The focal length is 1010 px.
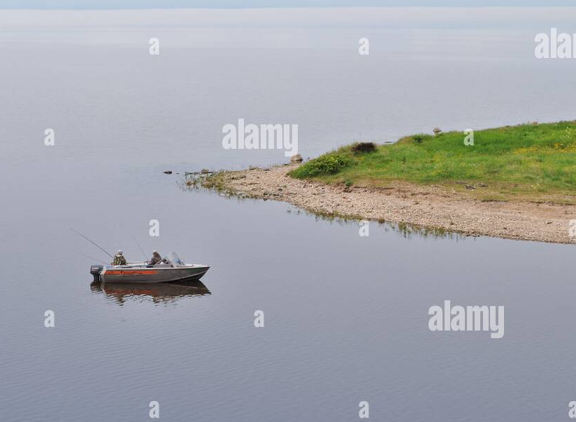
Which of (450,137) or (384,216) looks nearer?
(384,216)

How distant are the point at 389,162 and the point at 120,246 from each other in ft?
74.3

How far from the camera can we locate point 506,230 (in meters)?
58.7

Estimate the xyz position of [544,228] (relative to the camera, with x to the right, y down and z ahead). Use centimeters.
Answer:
(1476, 101, 5830)

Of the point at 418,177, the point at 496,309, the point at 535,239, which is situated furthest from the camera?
the point at 418,177

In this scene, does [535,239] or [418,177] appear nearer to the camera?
[535,239]

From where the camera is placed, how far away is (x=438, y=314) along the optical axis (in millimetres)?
47255

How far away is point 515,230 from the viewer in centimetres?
5854

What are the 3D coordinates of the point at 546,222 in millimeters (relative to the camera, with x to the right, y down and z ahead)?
(15030, 661, 59046)

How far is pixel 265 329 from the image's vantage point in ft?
148

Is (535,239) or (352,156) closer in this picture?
(535,239)

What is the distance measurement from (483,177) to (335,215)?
10.5m

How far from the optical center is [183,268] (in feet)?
170

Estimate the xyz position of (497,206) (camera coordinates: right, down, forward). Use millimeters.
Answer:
(12866, -288, 62233)

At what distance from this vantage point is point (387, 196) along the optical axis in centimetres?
6603

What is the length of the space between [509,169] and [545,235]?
11.1m

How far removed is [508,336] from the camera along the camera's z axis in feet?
145

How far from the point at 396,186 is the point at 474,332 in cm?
2354

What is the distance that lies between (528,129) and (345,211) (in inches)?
887

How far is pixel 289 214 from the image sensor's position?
2604 inches

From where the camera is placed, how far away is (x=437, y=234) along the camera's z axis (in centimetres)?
5984

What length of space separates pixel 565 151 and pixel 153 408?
45316mm

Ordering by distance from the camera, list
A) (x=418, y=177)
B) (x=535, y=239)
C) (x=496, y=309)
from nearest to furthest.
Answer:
(x=496, y=309) < (x=535, y=239) < (x=418, y=177)
